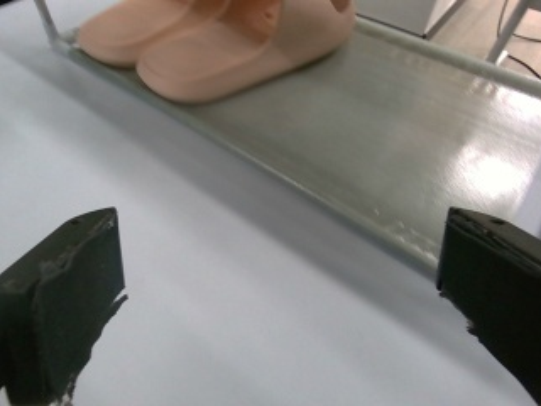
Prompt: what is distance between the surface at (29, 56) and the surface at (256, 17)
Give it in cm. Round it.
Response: 25 cm

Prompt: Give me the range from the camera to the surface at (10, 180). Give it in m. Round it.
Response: 0.27 m

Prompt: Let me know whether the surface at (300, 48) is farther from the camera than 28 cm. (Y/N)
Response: Y

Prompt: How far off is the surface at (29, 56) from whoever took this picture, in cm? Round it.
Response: 37 cm

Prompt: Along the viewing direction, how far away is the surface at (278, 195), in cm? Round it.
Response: 28 cm

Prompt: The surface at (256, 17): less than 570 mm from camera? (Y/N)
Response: Y

